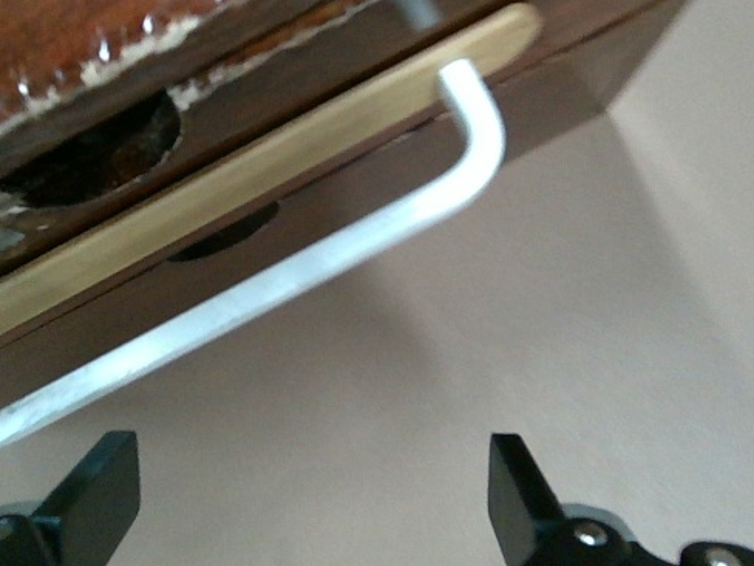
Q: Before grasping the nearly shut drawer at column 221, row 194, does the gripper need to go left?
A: yes
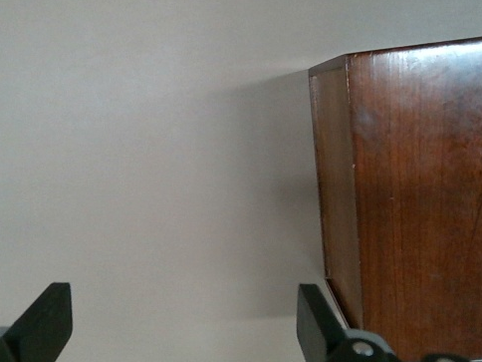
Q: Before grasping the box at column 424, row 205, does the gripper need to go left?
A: no
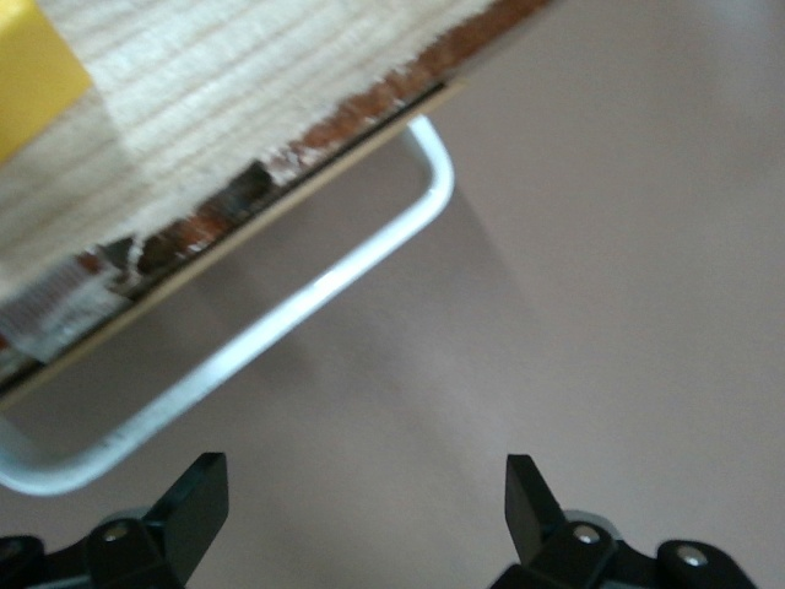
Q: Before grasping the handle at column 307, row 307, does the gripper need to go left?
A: yes
